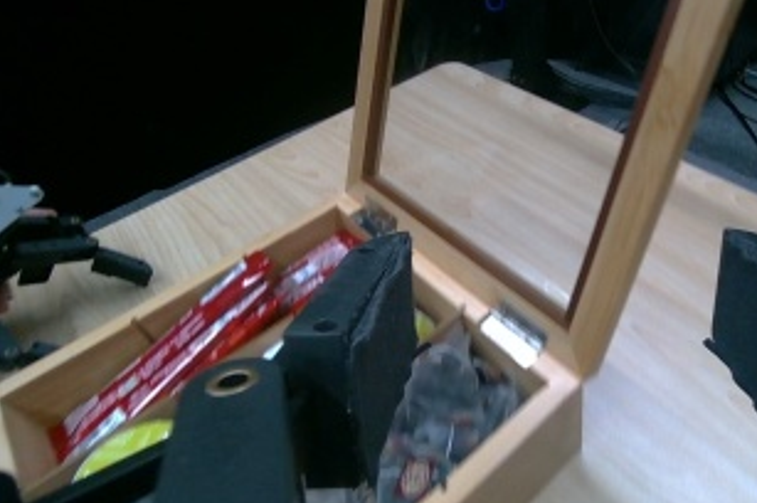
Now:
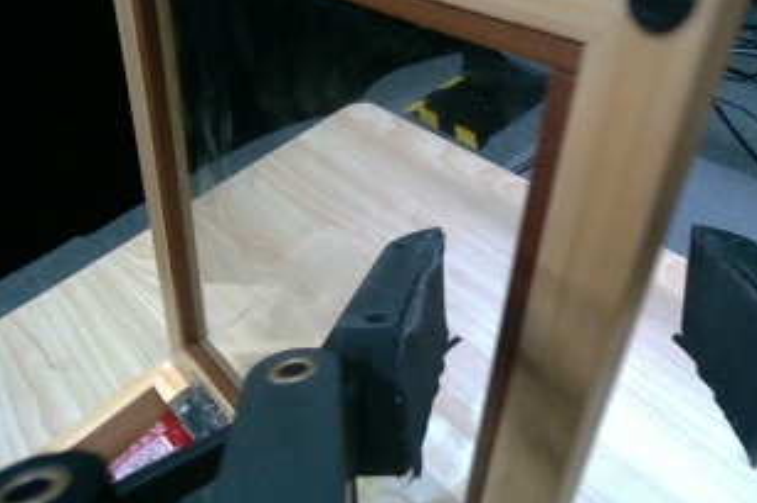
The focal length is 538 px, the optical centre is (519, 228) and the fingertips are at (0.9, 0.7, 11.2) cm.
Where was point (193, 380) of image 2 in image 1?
[365, 203]
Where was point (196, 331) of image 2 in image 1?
[373, 168]
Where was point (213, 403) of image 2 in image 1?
[382, 216]
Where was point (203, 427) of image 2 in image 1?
[377, 231]
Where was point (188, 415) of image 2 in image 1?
[364, 225]
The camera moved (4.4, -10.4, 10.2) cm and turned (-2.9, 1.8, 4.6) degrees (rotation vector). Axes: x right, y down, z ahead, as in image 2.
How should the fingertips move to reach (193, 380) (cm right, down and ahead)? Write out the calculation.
Match in image 1: (365, 203)
Lens distortion: small
With the camera's turn undone = (365, 203) rotated by (2.9, -1.8, -4.6) degrees = (343, 189)
Disparity in y = 189 - 380 = -191 px
Pixels from centre = 189 - 228 = -39 px
Depth = (focal length * move down - pixels from centre * move ahead) / disparity = (538 * (-10.4) - (-39) * 10.2) / (-191) = (-5595.2 - (-397.8)) / (-191) = -5197.4 / (-191) = 27.2 cm
Right of the camera ~ -16.6 cm
Down from the camera ~ 7.8 cm
Offset = (right, down, depth) - fingertips = (-16.6, 7.8, 27.2) - (0.9, 0.7, 11.2) = (-17.5, 7.1, 16.0) cm
Is that point where the fingertips would close? no
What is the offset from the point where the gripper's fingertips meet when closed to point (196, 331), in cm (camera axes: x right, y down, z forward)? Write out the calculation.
Match in image 1: (373, 168)
Lens distortion: small
With the camera's turn undone = (373, 168) rotated by (2.9, -1.8, -4.6) degrees = (348, 152)
Disparity in y = 152 - 331 = -179 px
Pixels from centre = 152 - 228 = -76 px
Depth = (focal length * move down - pixels from centre * move ahead) / disparity = (538 * (-10.4) - (-76) * 10.2) / (-179) = (-5595.2 - (-775.2)) / (-179) = -4820 / (-179) = 26.9 cm
Right of the camera ~ -16.3 cm
Down from the camera ~ 5.2 cm
Offset = (right, down, depth) - fingertips = (-16.3, 5.2, 26.9) - (0.9, 0.7, 11.2) = (-17.2, 4.5, 15.7) cm
Is that point where the fingertips would close? no
